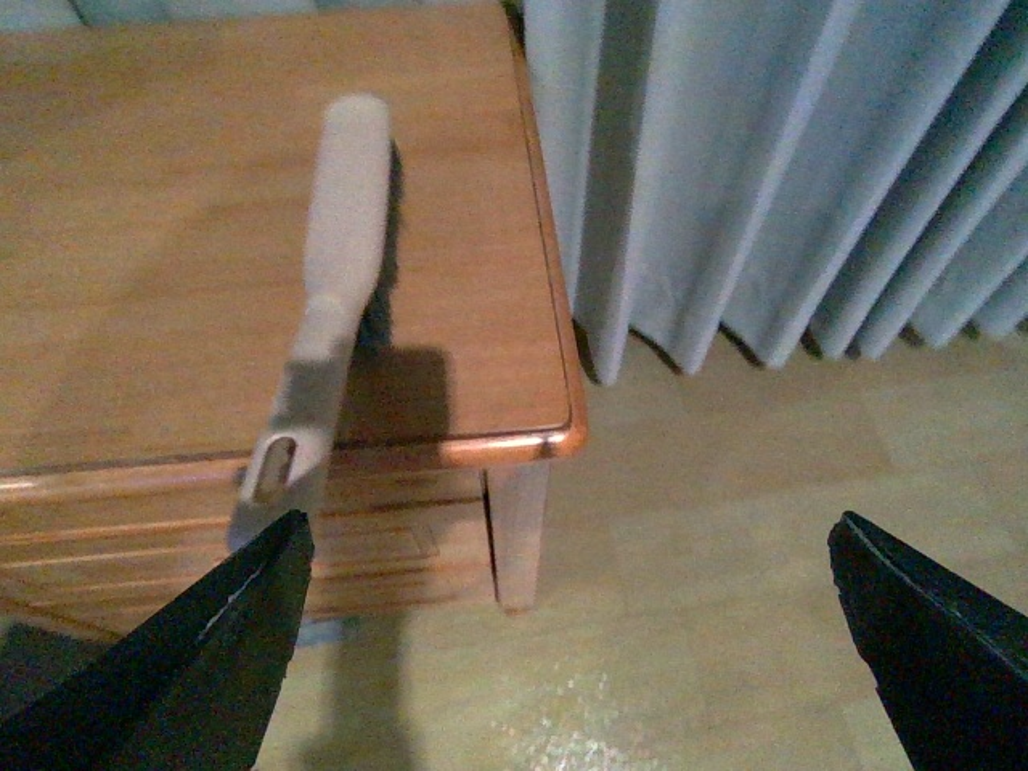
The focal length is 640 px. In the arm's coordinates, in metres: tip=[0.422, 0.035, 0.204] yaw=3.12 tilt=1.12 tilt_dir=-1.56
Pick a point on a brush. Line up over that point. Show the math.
Brush: at (330, 289)
Going straight down, the gripper lands at: (560, 706)
Offset right in the image ≈ -0.097 m
Offset up in the image ≈ 0.159 m
Image right, in the arm's axes = (cos(yaw), sin(yaw)) = (cos(3.12), sin(3.12)) = (-1.000, 0.022)
Image up, in the arm's axes = (-sin(yaw), cos(yaw)) = (-0.022, -1.000)
Move = offset right × image right + offset up × image up = -0.097 × (-1.000, 0.022) + 0.159 × (-0.022, -1.000) = (0.094, -0.161) m
Goal = tip + move = (0.422, 0.035) + (0.094, -0.161) = (0.516, -0.126) m
Length of the move = √(0.094² + (-0.161)²) = 0.186 m
Lined up before the move (within 0.02 m)? 0.186 ≥ 0.02, so no
